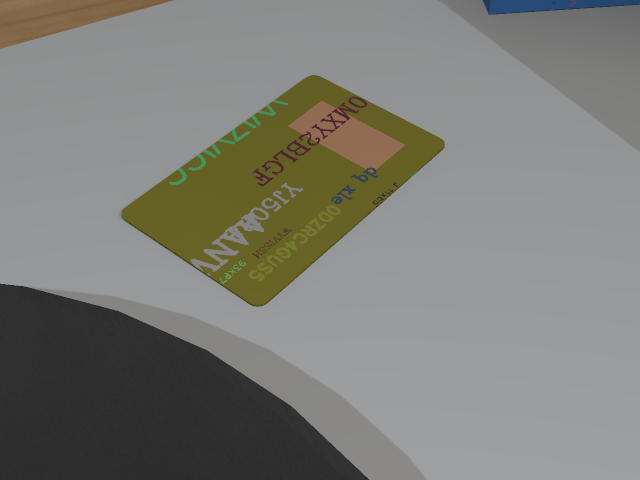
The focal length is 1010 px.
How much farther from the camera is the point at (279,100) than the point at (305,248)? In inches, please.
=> ~1.8 inches
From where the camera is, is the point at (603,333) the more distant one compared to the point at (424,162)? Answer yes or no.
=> no
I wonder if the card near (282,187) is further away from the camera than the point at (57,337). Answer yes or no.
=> yes
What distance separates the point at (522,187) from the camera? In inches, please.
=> ~11.6 inches
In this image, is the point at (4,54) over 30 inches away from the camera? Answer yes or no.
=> no
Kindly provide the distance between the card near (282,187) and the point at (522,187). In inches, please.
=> ~2.8 inches
